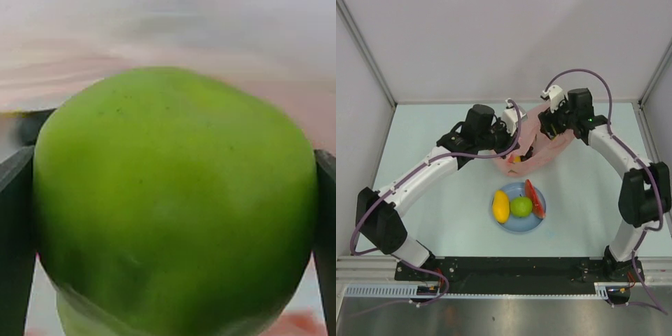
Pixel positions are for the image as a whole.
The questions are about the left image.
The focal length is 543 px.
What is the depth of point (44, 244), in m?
0.122
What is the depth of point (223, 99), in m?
0.126
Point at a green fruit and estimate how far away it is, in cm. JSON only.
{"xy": [173, 194], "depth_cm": 10.9}
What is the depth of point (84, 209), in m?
0.113
